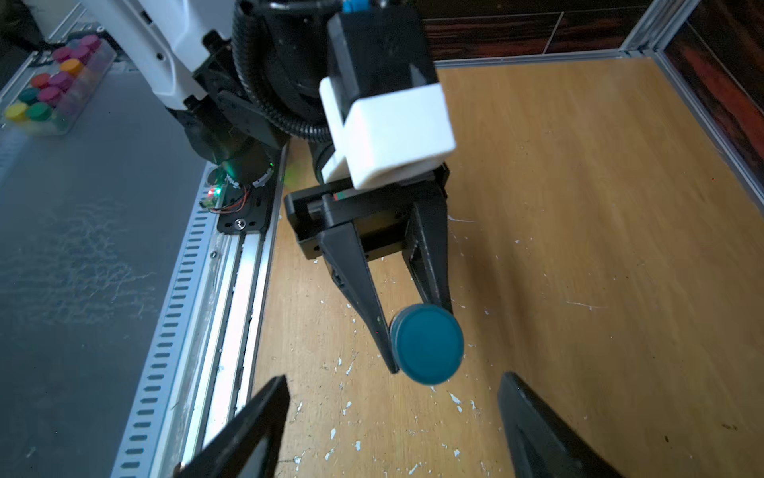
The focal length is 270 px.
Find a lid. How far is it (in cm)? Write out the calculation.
Position in the image: (425, 331)
Opposite edges: (393, 349), (463, 338)
Size in the image = √((463 - 393)² + (349 - 338)²) = 71 px
True size ≈ 3.3 cm
Depth = focal length × true size / size in the image = 270 × 3.3 / 71 = 12.5 cm
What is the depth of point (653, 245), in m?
0.37
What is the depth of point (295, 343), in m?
0.33
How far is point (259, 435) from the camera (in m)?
0.08
